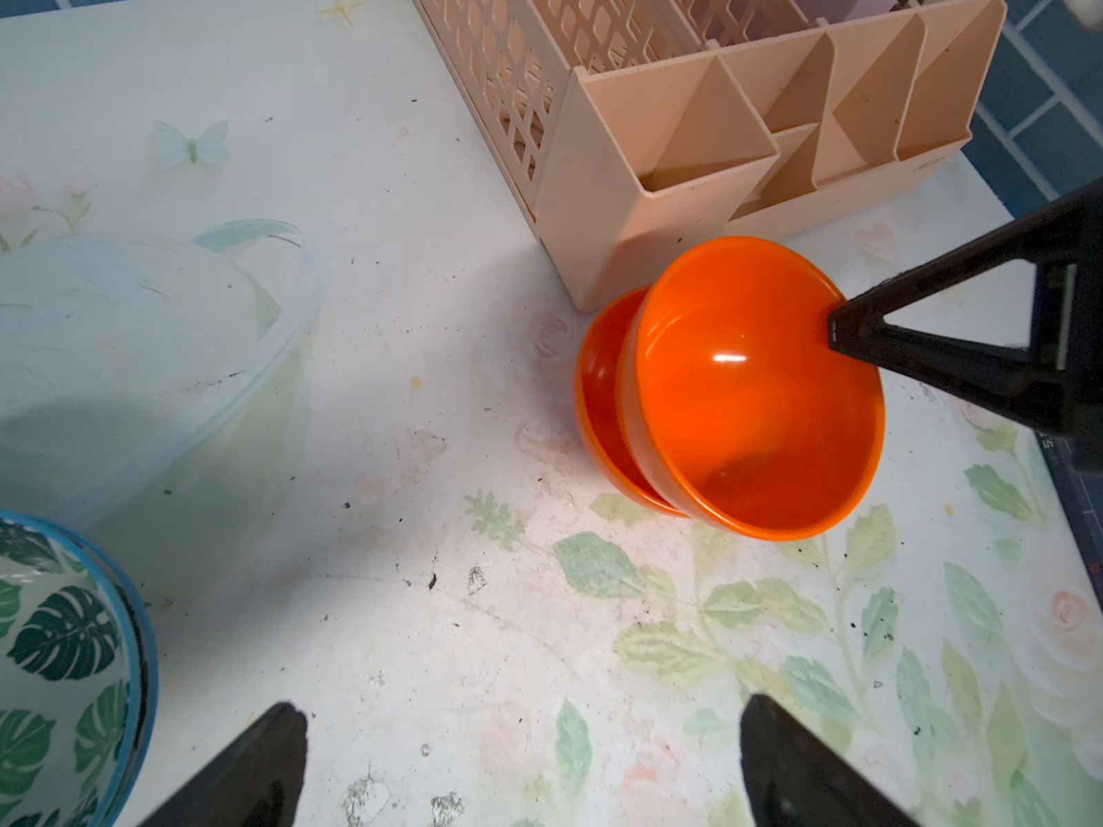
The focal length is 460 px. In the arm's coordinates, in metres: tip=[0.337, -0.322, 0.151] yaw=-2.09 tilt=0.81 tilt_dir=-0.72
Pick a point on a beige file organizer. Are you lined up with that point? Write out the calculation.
Beige file organizer: pixel (666, 139)
Going straight down, the gripper lands at: (462, 641)
Error right in the image: about 0.095 m
Error up in the image: about 0.241 m
Image right, in the arm's axes = (cos(yaw), sin(yaw)) = (cos(-2.09), sin(-2.09)) = (-0.496, -0.868)
Image up, in the arm's axes = (-sin(yaw), cos(yaw)) = (0.868, -0.496)
Move = error right * image right + error up * image up = 0.095 * (-0.496, -0.868) + 0.241 * (0.868, -0.496) = (0.162, -0.202) m
New position = tip + move = (0.337, -0.322) + (0.162, -0.202) = (0.499, -0.524) m
Distance to move = sqrt(0.162^2 + (-0.202)^2) = 0.259 m
Lined up (within 0.02 m)? 0.259 >= 0.02, so no
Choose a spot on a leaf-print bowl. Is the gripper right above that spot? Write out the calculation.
Leaf-print bowl: pixel (13, 641)
Going straight down, the gripper lands at: (462, 641)
Error right in the image: about -0.173 m
Error up in the image: about 0.005 m
Image right, in the arm's axes = (cos(yaw), sin(yaw)) = (cos(-2.09), sin(-2.09)) = (-0.496, -0.868)
Image up, in the arm's axes = (-sin(yaw), cos(yaw)) = (0.868, -0.496)
Move = error right * image right + error up * image up = -0.173 * (-0.496, -0.868) + 0.005 * (0.868, -0.496) = (0.090, 0.148) m
New position = tip + move = (0.337, -0.322) + (0.090, 0.148) = (0.427, -0.174) m
Distance to move = sqrt(0.090^2 + 0.148^2) = 0.173 m
Lined up (within 0.02 m)? 0.173 >= 0.02, so no
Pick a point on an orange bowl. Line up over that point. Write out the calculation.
Orange bowl: pixel (753, 415)
Going straight down, the gripper lands at: (462, 641)
Error right in the image: about 0.127 m
Error up in the image: about 0.094 m
Image right, in the arm's axes = (cos(yaw), sin(yaw)) = (cos(-2.09), sin(-2.09)) = (-0.496, -0.868)
Image up, in the arm's axes = (-sin(yaw), cos(yaw)) = (0.868, -0.496)
Move = error right * image right + error up * image up = 0.127 * (-0.496, -0.868) + 0.094 * (0.868, -0.496) = (0.019, -0.157) m
New position = tip + move = (0.337, -0.322) + (0.019, -0.157) = (0.356, -0.479) m
Distance to move = sqrt(0.019^2 + (-0.157)^2) = 0.158 m
Lined up before the move (within 0.02 m)? 0.158 >= 0.02, so no
